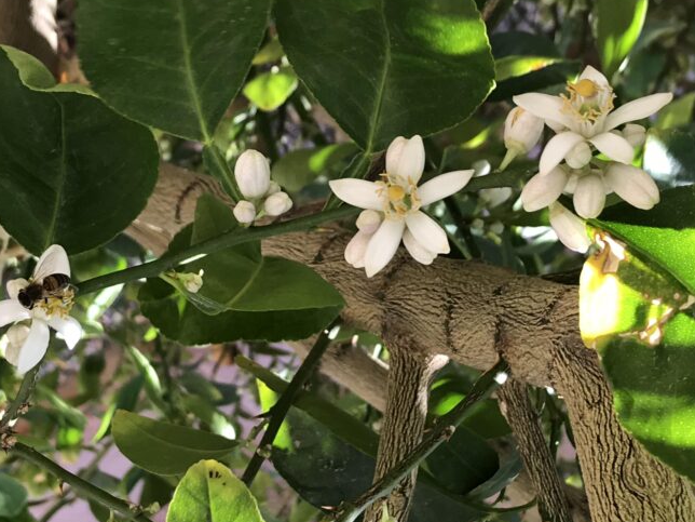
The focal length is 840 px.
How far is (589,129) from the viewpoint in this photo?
252mm

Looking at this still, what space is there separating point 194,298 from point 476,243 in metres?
0.28

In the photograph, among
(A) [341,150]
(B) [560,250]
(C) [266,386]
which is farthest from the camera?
(B) [560,250]

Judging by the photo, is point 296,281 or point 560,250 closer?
point 296,281

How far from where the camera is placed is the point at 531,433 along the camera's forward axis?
1.11 feet

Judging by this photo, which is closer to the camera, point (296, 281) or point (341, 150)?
point (296, 281)

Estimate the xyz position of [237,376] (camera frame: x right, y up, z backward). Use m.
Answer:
(-0.15, -0.16, -1.20)

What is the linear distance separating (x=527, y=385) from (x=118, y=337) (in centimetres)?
49

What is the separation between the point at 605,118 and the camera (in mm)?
253

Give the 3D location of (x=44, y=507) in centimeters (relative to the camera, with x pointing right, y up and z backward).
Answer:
(-44, -36, -125)

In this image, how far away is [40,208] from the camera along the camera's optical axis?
0.99 ft

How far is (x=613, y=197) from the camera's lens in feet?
0.92

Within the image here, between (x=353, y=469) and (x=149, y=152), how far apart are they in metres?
0.22

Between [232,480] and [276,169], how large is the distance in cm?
43

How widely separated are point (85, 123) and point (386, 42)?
11 cm

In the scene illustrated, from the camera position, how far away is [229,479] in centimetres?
27

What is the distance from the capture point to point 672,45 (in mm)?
800

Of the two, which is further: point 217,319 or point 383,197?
point 217,319

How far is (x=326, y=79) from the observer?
0.27 m

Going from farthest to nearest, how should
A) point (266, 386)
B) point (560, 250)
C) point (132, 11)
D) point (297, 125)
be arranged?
point (297, 125), point (560, 250), point (266, 386), point (132, 11)

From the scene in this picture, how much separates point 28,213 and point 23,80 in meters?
0.06

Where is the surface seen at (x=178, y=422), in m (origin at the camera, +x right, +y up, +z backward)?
(-0.13, -0.13, -0.67)

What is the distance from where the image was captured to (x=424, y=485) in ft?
1.36
